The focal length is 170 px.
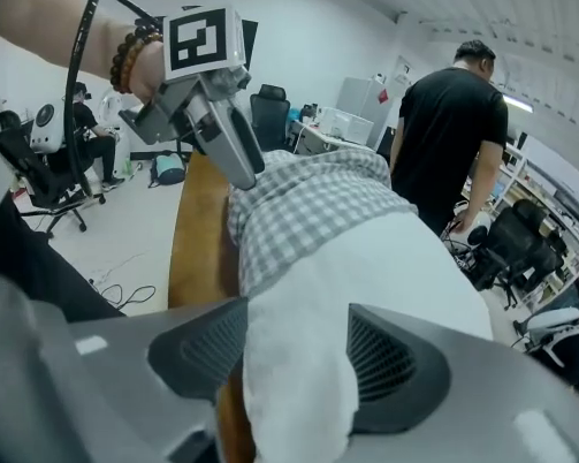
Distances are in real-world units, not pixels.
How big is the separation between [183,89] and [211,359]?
229 mm

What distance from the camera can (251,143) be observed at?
0.733 feet

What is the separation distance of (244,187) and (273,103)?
6.381 ft

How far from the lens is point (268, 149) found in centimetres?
182.6

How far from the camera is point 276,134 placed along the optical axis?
1.830 meters

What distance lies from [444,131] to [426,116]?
0.101m

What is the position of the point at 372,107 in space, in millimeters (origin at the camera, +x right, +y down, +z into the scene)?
(950, -1427, 1623)

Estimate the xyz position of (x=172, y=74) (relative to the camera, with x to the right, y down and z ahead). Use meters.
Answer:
(-0.117, -0.146, 0.114)

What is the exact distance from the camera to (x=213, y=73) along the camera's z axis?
136mm

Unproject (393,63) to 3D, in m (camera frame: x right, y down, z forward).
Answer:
(1.413, -2.310, 1.568)

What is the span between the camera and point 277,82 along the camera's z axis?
1620 millimetres

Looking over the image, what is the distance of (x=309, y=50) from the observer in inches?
55.62

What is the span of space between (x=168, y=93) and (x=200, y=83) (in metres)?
0.036

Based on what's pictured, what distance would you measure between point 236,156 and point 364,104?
2128 millimetres

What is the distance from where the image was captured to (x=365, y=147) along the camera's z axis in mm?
1469

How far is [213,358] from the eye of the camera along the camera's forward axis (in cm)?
9.4

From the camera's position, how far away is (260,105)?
5.244 feet
